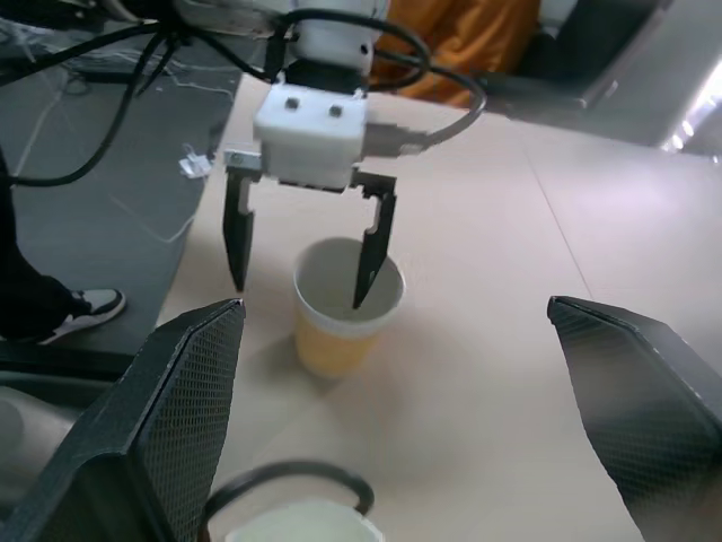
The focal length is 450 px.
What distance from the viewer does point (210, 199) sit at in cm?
41.4

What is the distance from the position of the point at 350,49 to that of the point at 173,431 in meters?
0.208

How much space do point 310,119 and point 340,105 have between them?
0.018 m

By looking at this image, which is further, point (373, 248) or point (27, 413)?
point (27, 413)

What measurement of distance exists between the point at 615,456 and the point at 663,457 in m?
0.012

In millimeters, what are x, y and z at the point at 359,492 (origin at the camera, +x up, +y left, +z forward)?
(-135, -2, 271)

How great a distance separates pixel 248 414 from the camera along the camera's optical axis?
295mm

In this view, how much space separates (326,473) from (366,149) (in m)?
0.196

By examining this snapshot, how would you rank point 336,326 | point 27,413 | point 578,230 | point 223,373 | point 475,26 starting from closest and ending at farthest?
point 223,373
point 336,326
point 27,413
point 578,230
point 475,26

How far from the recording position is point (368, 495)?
272mm

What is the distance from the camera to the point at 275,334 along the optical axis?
13.33 inches

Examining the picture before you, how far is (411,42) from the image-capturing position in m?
0.222

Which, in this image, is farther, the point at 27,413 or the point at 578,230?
the point at 578,230

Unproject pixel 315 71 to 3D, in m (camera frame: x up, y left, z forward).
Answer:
(0.099, 0.020, 0.220)

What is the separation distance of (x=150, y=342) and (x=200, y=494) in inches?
1.05

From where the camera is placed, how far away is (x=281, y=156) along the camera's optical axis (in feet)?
0.615

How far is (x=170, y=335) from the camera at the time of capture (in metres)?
0.076

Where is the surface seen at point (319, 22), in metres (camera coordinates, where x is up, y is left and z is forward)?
(0.123, 0.018, 0.217)

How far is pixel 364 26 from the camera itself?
0.706 feet

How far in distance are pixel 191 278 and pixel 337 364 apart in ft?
0.465

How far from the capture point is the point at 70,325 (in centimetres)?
115.7

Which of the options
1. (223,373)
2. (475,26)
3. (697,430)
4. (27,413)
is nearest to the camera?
(697,430)

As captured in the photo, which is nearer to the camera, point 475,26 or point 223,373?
point 223,373
